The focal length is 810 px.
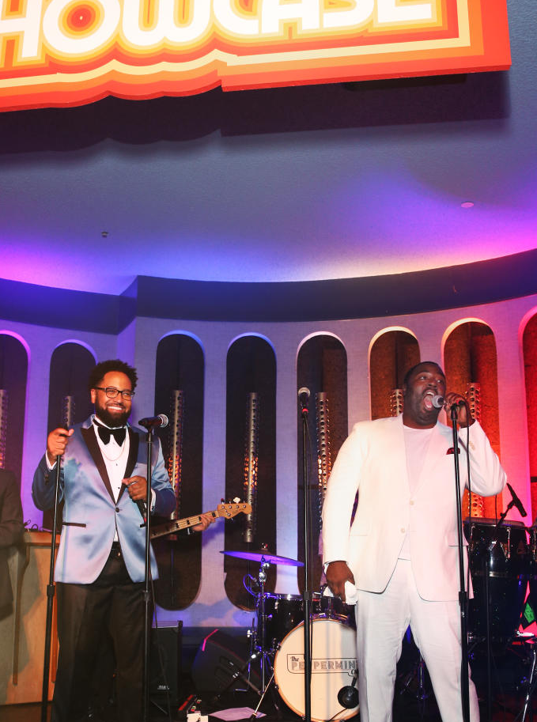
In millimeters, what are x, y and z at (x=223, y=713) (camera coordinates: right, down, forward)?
(-329, 2568, 5891)

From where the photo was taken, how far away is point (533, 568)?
5.82 m

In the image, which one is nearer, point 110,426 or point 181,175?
point 110,426

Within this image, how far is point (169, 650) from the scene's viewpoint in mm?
6093

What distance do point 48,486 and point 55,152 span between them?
10.7 feet

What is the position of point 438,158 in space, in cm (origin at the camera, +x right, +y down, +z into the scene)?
(138, -165, 668)

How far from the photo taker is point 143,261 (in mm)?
8943

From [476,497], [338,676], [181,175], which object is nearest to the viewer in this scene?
[338,676]

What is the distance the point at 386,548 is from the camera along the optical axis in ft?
13.1

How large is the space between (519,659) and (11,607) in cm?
416

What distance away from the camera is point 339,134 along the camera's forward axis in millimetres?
6263

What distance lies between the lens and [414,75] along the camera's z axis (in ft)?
9.07

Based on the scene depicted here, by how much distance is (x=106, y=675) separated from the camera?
4.93 meters

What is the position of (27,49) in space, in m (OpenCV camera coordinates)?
(-0.89, -1.15, 2.96)

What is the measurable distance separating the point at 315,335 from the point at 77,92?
6893mm

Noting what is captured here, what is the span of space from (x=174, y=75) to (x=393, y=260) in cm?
635

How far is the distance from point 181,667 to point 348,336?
444 cm

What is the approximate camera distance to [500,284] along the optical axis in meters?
8.81

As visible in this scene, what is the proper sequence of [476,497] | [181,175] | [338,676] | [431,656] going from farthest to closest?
[476,497], [181,175], [338,676], [431,656]

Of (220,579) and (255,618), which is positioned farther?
(220,579)

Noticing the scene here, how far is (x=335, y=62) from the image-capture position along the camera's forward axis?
279cm

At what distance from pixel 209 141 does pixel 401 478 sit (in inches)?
135

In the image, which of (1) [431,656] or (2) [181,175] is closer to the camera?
(1) [431,656]
